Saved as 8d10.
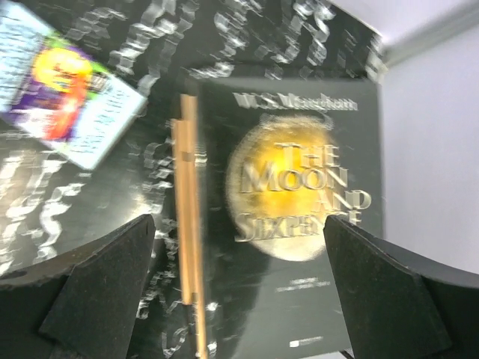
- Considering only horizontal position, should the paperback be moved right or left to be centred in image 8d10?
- Right.
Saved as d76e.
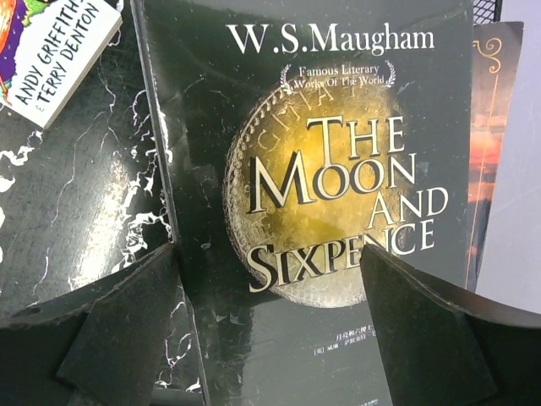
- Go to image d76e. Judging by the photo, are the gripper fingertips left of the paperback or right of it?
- Left.
